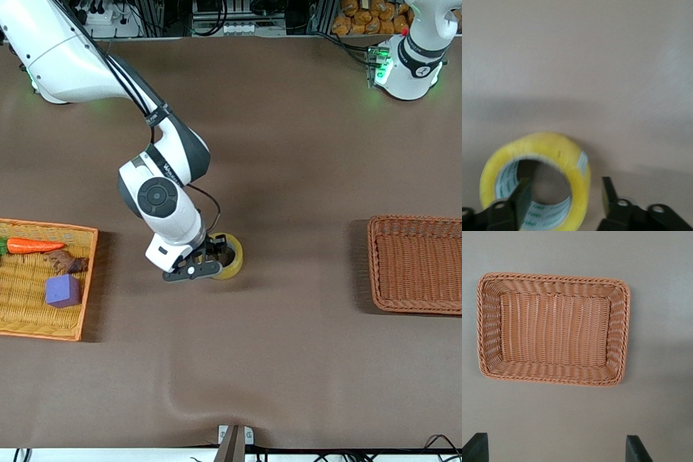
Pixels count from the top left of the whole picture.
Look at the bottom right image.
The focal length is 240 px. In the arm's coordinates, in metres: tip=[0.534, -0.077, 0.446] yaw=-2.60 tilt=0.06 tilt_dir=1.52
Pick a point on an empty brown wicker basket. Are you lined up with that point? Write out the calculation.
Empty brown wicker basket: at (552, 279)
Spot straight below the gripper: (573, 360)
Offset right in the picture ≈ -0.043 m
Offset up in the picture ≈ 0.192 m
Picture right, in the arm's axes = (cos(yaw), sin(yaw)) = (cos(-2.60), sin(-2.60)) = (-0.857, -0.516)
Picture up, in the arm's axes = (-sin(yaw), cos(yaw)) = (0.516, -0.857)
Move = offset right * picture right + offset up * picture up = -0.043 * (-0.857, -0.516) + 0.192 * (0.516, -0.857) = (0.136, -0.142) m
New position = tip + move = (0.534, -0.077) + (0.136, -0.142) = (0.670, -0.219) m
Distance to move = sqrt(0.136^2 + (-0.142)^2) = 0.197 m
Lined up (within 0.02 m)? 0.197 >= 0.02, so no
